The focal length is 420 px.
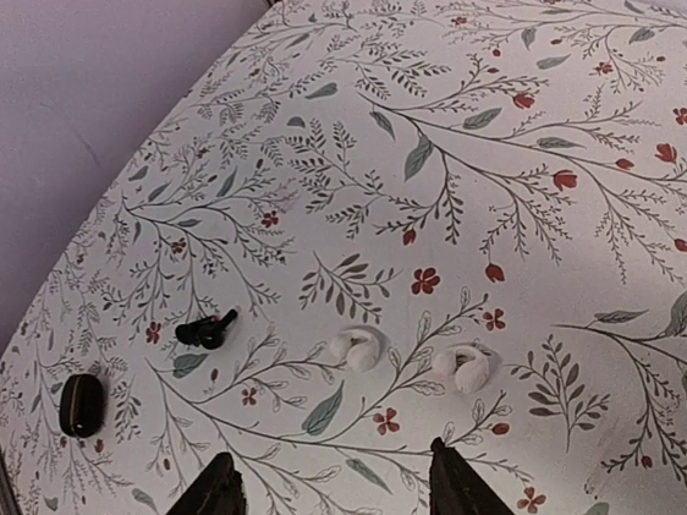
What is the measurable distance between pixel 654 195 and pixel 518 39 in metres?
0.18

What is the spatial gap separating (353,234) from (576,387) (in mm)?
159

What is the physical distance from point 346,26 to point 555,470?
42.7 cm

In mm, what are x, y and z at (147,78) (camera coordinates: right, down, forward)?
(-263, -242, 485)

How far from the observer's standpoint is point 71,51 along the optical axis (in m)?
0.39

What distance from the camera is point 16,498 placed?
0.897ft

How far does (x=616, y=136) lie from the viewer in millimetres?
219

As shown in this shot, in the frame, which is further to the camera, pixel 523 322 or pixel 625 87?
pixel 625 87

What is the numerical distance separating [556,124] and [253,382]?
25.4 centimetres

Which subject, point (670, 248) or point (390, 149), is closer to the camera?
point (670, 248)

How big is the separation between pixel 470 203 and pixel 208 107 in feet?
1.05

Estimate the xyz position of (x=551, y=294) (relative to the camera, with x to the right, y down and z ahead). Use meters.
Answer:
(0.108, 0.019, 0.197)

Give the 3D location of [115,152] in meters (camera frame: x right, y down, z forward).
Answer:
(-0.307, -0.143, 0.493)

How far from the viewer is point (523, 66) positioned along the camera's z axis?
0.28 metres

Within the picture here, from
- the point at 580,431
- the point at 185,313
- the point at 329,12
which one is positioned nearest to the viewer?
the point at 580,431

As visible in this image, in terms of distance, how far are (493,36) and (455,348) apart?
263 millimetres

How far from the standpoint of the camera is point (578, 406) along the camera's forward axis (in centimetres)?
16.7

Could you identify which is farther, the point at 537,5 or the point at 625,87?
the point at 537,5

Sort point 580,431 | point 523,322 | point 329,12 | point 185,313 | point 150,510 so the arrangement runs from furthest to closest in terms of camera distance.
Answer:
point 329,12 > point 185,313 > point 150,510 > point 523,322 > point 580,431

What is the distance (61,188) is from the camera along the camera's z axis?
1.484ft

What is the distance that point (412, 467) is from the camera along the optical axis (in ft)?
0.60

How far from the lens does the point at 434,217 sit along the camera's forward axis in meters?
0.25

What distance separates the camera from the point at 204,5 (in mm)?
497
